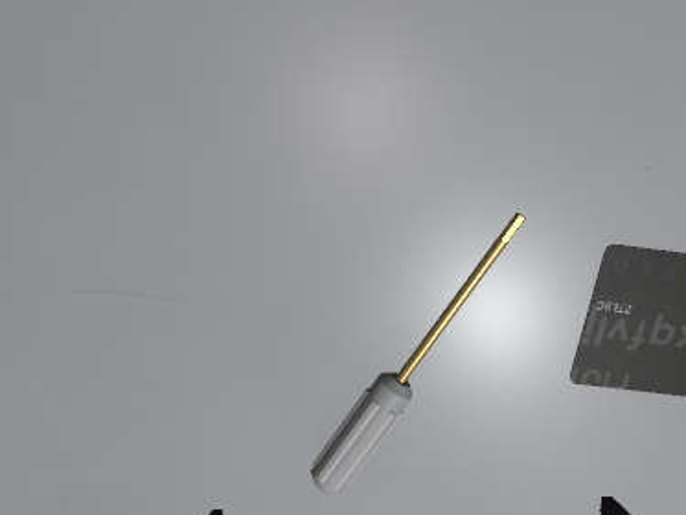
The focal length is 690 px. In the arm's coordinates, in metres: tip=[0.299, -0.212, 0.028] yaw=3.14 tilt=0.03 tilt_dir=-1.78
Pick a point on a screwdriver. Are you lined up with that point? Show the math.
Screwdriver: pixel (390, 392)
Going straight down, the gripper lands at: (391, 350)
Offset right in the picture ~ -0.001 m
Offset up in the picture ~ -0.009 m
Picture right, in the arm's axes = (cos(yaw), sin(yaw)) = (cos(3.14), sin(3.14)) = (-1.000, 0.002)
Picture up, in the arm's axes = (-sin(yaw), cos(yaw)) = (-0.002, -1.000)
Move = offset right * picture right + offset up * picture up = -0.001 * (-1.000, 0.002) + (-0.009) * (-0.002, -1.000) = (0.001, 0.009) m
Target = tip + move = (0.299, -0.212) + (0.001, 0.009) = (0.300, -0.203) m
Length of the move = sqrt(0.001**2 + 0.009**2) = 0.009 m
Lined up (within 0.02 m)? 0.009 < 0.02, so yes
